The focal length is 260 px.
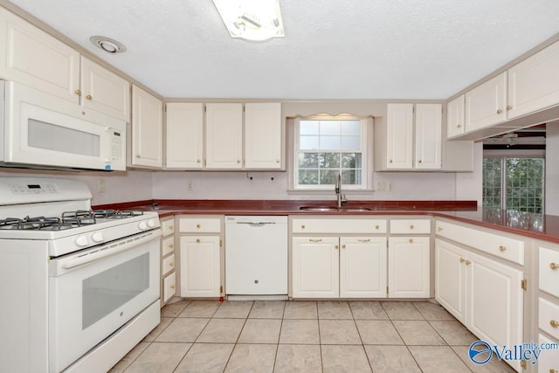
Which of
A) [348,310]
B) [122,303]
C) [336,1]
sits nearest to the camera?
[336,1]

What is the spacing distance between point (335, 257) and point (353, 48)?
1.75 m

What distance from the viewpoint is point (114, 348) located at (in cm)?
158

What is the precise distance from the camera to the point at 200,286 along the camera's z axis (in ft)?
8.26

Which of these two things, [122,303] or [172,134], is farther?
[172,134]

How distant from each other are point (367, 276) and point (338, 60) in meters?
1.90

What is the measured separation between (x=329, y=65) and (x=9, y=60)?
1.92m

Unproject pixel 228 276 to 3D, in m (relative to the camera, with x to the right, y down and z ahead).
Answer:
(-0.49, 0.87, 2.52)

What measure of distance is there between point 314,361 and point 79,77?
2449 mm

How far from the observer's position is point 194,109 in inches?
109

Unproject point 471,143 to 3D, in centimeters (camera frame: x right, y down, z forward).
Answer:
(203, -45, 277)

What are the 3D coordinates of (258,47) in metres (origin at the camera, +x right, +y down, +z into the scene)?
(-0.15, -0.95, 1.78)

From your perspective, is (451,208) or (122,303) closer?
(122,303)

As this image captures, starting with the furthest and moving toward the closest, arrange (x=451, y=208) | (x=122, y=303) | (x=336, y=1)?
(x=451, y=208), (x=122, y=303), (x=336, y=1)

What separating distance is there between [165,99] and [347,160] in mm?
2156

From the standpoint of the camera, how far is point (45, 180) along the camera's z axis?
1.81m

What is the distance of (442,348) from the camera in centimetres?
183

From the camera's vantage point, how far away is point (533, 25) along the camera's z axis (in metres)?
1.51

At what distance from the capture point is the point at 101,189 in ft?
7.79

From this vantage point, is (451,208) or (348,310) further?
(451,208)

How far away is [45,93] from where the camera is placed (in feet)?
4.99

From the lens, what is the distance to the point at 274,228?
2.49m

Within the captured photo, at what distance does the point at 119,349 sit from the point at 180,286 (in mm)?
897
